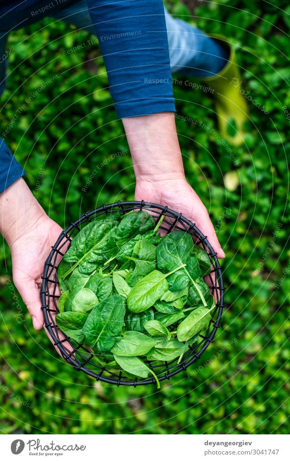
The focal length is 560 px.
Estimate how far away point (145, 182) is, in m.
0.779
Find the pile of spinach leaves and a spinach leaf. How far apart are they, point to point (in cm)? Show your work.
Pile of spinach leaves: pixel (134, 292), depth ≈ 69.9 cm
Spinach leaf: pixel (179, 256), depth ≈ 70.7 cm
Offset across the image ≈ 7.3 cm
Depth offset = 70.7 - 69.9 = 0.8 cm
Straight-line distance = √(offset across the image² + depth offset²) = √(7.3² + 0.8²) = 7.3 cm
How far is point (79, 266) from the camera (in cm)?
72.9
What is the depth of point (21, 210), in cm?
74.0
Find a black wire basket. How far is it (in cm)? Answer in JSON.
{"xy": [81, 350], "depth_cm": 76.7}
